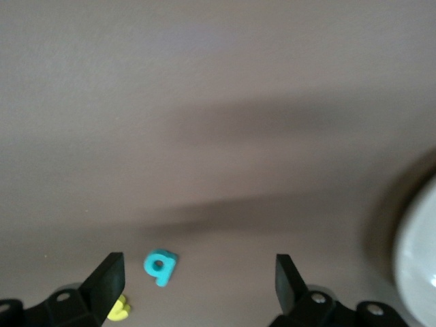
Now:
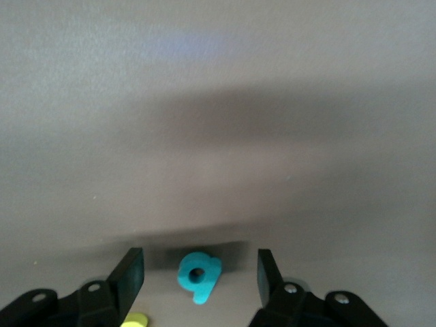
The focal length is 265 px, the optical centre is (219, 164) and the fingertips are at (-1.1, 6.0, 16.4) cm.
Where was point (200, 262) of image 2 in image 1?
[160, 256]
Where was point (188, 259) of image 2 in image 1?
[152, 253]
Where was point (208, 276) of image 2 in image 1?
[166, 266]
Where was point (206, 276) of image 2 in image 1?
[164, 266]
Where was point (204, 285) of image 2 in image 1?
[164, 272]
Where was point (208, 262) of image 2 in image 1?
[166, 256]
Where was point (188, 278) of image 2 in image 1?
[152, 267]
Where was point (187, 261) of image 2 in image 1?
[151, 255]
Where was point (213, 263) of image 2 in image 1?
[169, 257]
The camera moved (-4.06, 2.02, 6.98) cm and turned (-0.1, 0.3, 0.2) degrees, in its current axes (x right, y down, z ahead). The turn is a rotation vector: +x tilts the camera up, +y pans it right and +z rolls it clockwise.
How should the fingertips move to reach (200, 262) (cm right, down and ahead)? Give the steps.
Match in image 1: (160, 256)
Lens distortion: small
Without the rotation = (160, 256) rotated by (0.1, -0.3, -0.2) degrees = (159, 256)
Parallax in x = 159 - 200 = -41 px
Pixels from centre = 159 - 219 = -60 px
Depth = (focal length × move right - pixels from centre × move ahead) / parallax = (265 × (-4.06) - (-60) × 6.98) / (-41) = (-1075.9 - (-418.8)) / (-41) = -657.1 / (-41) = 16.0 cm
Right of the camera = (x - centre x) × depth / focal length = (200 - 219) × 16.0 / 265 = -1.1 cm
Down from the camera = (y - centre y) × depth / focal length = (262 - 164) × 16.0 / 265 = 5.9 cm
From the fingertips = (right, down, depth) - fingertips = (-1.1, 5.9, 16.0) - (-1.1, 6.0, 16.4) = (0.0, -0.1, -0.4) cm
Would the fingertips close on that exact spot? yes
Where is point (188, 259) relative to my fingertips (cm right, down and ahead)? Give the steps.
Match in image 1: (152, 253)
Lens distortion: small
Without the rotation = (152, 253) rotated by (0.1, -0.3, -0.2) degrees = (151, 253)
Parallax in x = 151 - 188 = -37 px
Pixels from centre = 151 - 219 = -68 px
Depth = (focal length × move right - pixels from centre × move ahead) / parallax = (265 × (-4.06) - (-68) × 6.98) / (-37) = (-1075.9 - (-474.64)) / (-37) = -601.26 / (-37) = 16.3 cm
Right of the camera = (x - centre x) × depth / focal length = (188 - 219) × 16.3 / 265 = -1.9 cm
Down from the camera = (y - centre y) × depth / focal length = (259 - 164) × 16.3 / 265 = 5.8 cm
From the fingertips = (right, down, depth) - fingertips = (-1.9, 5.8, 16.3) - (-1.1, 6.0, 16.4) = (-0.8, -0.2, -0.1) cm
Would the fingertips close on that exact spot? yes
